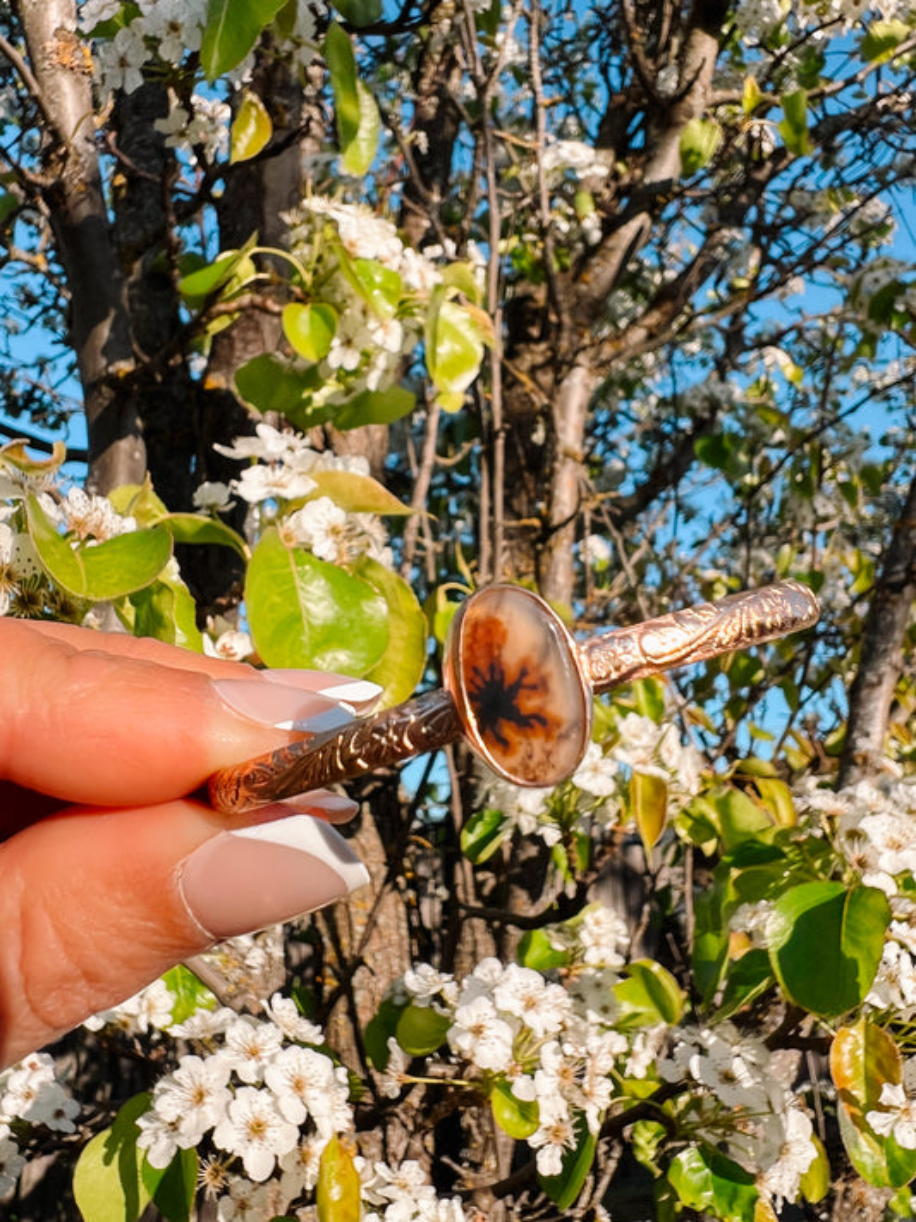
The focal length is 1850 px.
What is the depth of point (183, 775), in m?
0.200
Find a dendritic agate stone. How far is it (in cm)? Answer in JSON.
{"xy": [519, 686], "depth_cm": 18.0}
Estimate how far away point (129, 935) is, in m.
0.201
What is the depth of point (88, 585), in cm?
25.7
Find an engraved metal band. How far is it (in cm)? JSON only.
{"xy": [445, 720], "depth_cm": 18.0}
